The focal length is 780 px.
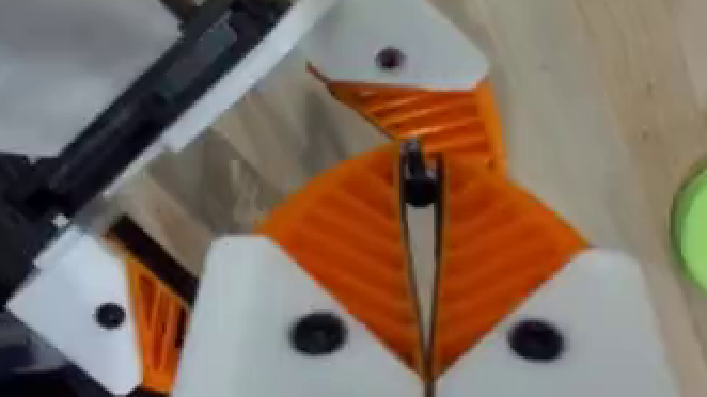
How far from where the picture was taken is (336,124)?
0.435 m

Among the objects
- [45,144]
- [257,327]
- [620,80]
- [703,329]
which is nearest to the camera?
[257,327]

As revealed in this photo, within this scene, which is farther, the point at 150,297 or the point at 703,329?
the point at 703,329

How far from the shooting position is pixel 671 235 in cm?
45.2

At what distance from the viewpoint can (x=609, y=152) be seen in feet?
1.435

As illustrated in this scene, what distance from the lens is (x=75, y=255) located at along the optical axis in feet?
0.870

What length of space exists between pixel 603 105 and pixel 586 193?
0.052 m

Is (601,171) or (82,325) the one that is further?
(601,171)

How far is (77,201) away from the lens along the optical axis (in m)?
0.257

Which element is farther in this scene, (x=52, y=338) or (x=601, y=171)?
(x=601, y=171)

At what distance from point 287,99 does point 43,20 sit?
9.60 inches

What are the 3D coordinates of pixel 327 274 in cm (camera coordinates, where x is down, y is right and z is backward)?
(1.5, -0.5, -16.4)

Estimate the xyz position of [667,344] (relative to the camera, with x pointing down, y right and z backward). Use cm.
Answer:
(9.0, 19.3, -47.8)

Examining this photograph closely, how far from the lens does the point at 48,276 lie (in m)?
0.267

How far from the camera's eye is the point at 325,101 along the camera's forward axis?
0.431m

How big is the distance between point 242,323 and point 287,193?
1.007ft

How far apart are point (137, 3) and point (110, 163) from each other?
0.055 m

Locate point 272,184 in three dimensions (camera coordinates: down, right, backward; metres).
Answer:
(-0.008, -0.045, -0.448)

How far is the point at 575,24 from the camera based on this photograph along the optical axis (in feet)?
1.354

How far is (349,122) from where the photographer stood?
0.434m

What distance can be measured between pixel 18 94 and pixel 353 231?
3.77 inches

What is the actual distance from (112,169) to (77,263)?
36mm

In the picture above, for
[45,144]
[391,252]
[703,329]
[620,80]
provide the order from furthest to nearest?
1. [703,329]
2. [620,80]
3. [45,144]
4. [391,252]
